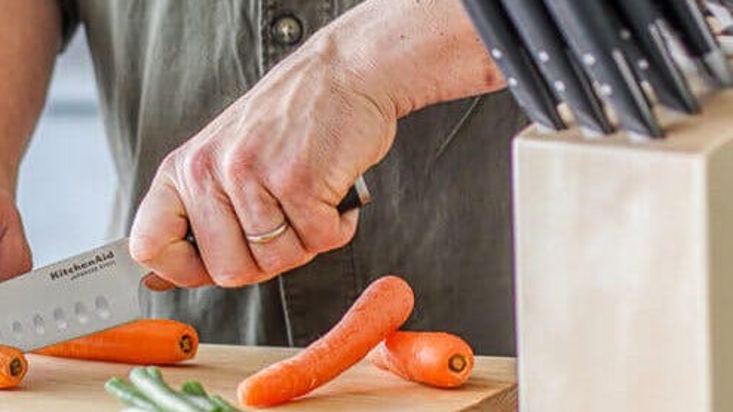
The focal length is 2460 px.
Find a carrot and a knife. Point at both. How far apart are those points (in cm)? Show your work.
Carrot: at (334, 346), depth ~ 125.3 cm
Knife: at (42, 307), depth ~ 131.7 cm
Difference in the image plane ~ 15.6 cm
Depth difference = 131.7 - 125.3 = 6.4 cm
Total distance = sqrt(difference in the image plane**2 + depth difference**2) = sqrt(15.6**2 + 6.4**2) = 16.9 cm
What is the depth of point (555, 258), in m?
1.042
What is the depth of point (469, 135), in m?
1.411
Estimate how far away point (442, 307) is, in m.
1.429
